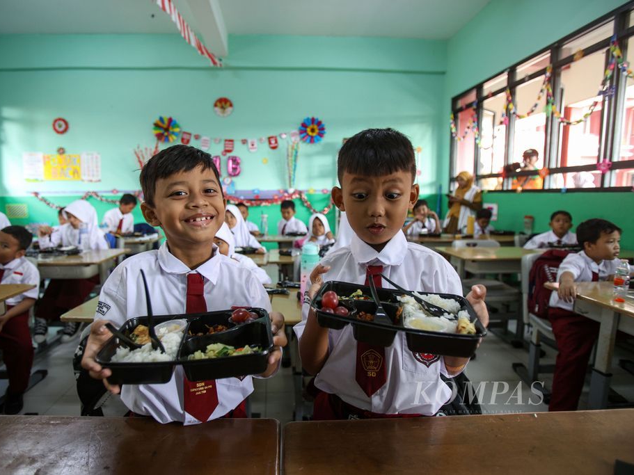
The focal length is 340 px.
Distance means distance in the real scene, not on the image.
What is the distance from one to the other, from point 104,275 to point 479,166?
5905mm

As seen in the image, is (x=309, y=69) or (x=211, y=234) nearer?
(x=211, y=234)

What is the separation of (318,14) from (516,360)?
19.0ft

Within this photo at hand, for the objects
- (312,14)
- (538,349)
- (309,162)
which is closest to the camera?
(538,349)

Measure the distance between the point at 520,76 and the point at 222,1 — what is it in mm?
4587

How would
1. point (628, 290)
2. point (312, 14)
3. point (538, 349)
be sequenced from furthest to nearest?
1. point (312, 14)
2. point (538, 349)
3. point (628, 290)

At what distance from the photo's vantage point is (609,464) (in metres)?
0.71

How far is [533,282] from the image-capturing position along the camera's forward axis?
269 centimetres

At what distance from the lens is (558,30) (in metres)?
4.20

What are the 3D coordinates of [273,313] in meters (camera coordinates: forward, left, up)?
(0.91, 0.12, -0.21)

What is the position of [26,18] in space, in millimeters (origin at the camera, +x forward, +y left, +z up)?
(5519, 4952, 3725)

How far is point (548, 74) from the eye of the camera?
4366 millimetres

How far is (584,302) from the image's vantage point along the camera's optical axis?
1966 millimetres

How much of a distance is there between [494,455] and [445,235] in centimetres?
467

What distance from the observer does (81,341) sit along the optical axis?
1346 mm

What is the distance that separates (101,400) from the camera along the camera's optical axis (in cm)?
208

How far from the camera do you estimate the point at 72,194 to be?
6.32 m

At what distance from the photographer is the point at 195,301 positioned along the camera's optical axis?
3.34 ft

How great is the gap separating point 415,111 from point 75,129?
6666mm

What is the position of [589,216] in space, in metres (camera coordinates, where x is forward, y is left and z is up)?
(3.88, -3.01, 0.23)

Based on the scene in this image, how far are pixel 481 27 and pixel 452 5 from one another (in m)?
0.60

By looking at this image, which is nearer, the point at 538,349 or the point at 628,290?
the point at 628,290

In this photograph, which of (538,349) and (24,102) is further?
(24,102)
